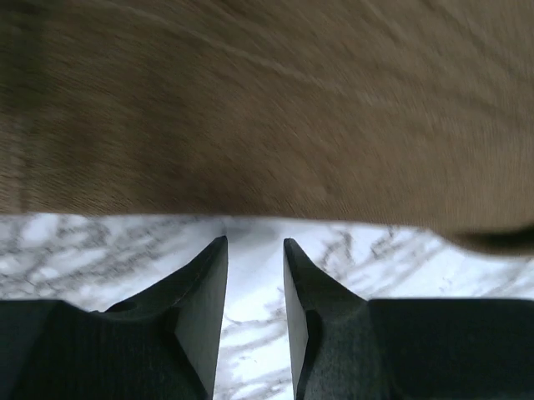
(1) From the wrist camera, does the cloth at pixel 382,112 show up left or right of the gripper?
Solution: right
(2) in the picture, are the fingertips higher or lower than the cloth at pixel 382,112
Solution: lower
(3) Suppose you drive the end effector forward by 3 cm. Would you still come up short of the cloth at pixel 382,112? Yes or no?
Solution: no
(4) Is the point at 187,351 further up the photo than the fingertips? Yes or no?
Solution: no
